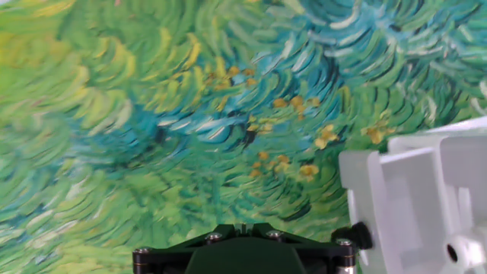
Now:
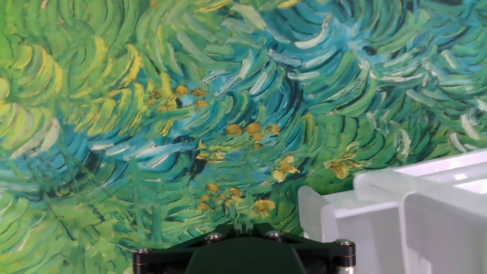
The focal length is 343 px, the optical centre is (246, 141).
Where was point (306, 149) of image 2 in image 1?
[344, 118]
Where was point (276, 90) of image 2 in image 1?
[315, 67]
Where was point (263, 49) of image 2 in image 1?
[303, 31]
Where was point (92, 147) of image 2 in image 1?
[159, 123]
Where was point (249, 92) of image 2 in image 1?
[292, 69]
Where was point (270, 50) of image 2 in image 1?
[309, 32]
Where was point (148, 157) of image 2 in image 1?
[207, 130]
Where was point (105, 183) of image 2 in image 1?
[170, 154]
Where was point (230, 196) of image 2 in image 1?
[279, 162]
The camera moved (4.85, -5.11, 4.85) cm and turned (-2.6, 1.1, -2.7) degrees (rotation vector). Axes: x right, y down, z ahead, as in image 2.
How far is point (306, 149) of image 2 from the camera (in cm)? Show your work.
Match in image 1: (344, 118)
Lens distortion: small
With the camera's turn undone = (344, 118) rotated by (2.6, -1.1, 2.7) degrees = (339, 107)
Shift in y = 107 - 149 = -42 px
Pixels from centre = 107 - 141 = -34 px
Depth = (focal length * move down - pixels from centre * move ahead) / shift = (343 * (-5.11) - (-34) * 4.85) / (-42) = (-1752.73 - (-164.9)) / (-42) = -1587.83 / (-42) = 37.8 cm
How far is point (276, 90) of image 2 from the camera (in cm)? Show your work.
Match in image 1: (315, 67)
Lens distortion: small
With the camera's turn undone = (315, 67) rotated by (2.6, -1.1, 2.7) degrees = (313, 54)
Shift in x = 313 - 276 = 37 px
Pixels from centre = 313 - 246 = 67 px
Depth = (focal length * move right - pixels from centre * move ahead) / shift = (343 * 4.85 - 67 * 4.85) / 37 = (1663.55 - 324.95) / 37 = 1338.6 / 37 = 36.2 cm
